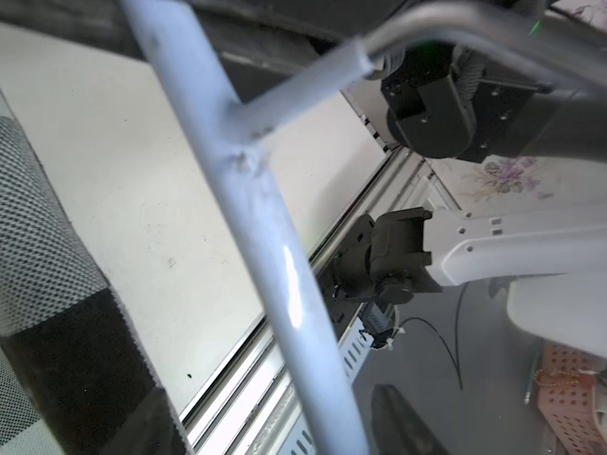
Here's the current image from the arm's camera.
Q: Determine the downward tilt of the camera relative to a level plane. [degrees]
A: approximately 50°
